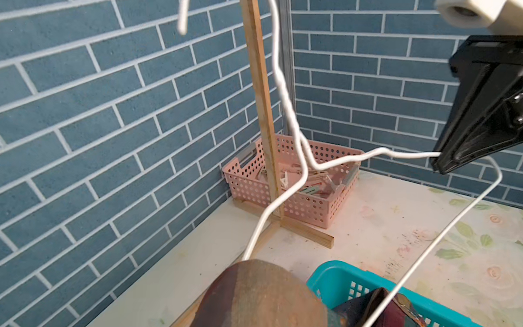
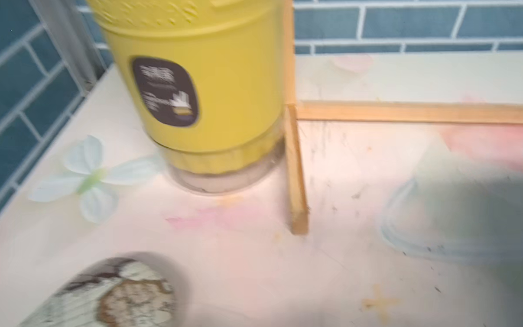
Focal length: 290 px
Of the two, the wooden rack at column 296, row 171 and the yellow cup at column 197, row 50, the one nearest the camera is the yellow cup.
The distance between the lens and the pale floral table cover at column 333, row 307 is 15.9 cm.
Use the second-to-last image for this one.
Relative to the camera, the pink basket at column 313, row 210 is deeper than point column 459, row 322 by 28.8 cm.
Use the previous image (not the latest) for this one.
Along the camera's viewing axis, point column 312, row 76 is 82.0 cm out.
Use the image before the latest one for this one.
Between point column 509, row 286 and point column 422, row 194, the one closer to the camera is point column 509, row 286.
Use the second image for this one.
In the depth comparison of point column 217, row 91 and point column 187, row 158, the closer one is point column 217, row 91.
